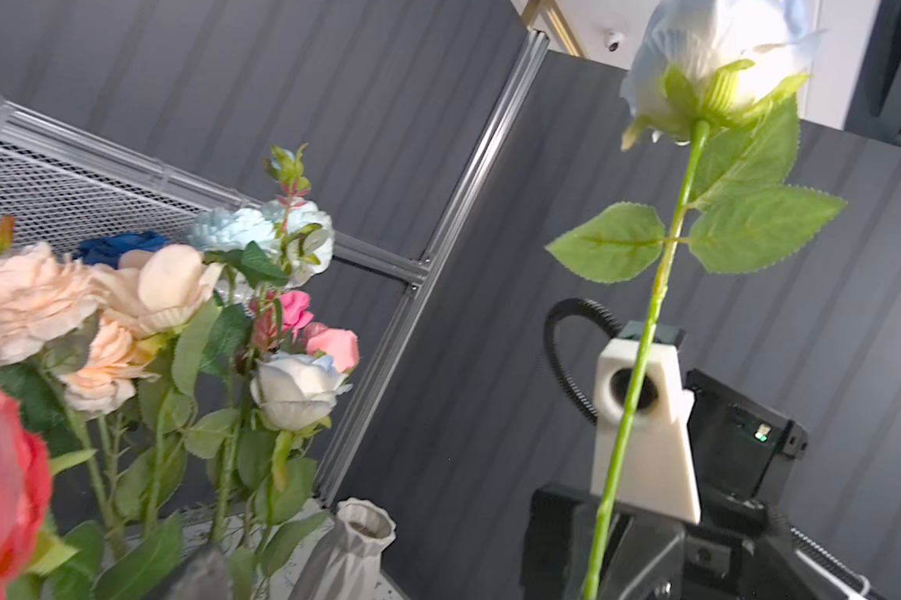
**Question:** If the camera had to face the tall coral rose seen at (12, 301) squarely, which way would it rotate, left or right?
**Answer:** Left.

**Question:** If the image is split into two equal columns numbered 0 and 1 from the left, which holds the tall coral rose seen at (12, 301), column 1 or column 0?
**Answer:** Column 0.

